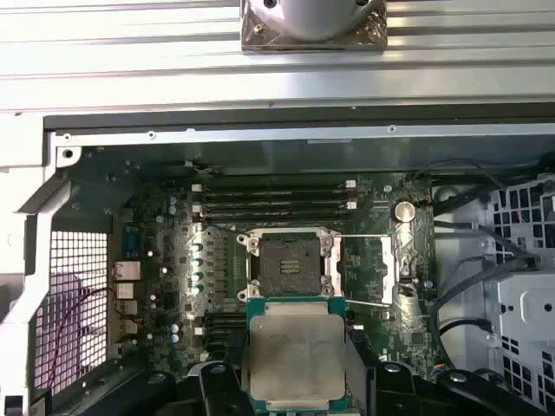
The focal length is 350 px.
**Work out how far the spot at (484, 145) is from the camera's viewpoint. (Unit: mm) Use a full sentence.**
Relative to the camera, the spot at (484, 145) sits at a depth of 256 millimetres.

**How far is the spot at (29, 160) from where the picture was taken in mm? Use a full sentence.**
From the viewpoint of this photo, the spot at (29, 160) is 199 millimetres away.

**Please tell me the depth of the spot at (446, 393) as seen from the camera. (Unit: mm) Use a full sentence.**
Seen from the camera, the spot at (446, 393) lies at a depth of 104 millimetres.

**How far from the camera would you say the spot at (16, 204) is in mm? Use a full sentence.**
The distance from the camera to the spot at (16, 204) comes out to 201 millimetres.

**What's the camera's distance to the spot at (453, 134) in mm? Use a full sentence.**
The z-distance from the camera to the spot at (453, 134) is 195 millimetres.

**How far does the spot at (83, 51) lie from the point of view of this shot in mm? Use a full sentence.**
In this image, the depth of the spot at (83, 51) is roughly 379 millimetres.

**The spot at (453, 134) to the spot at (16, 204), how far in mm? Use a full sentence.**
The distance separating the spot at (453, 134) and the spot at (16, 204) is roughly 258 millimetres.

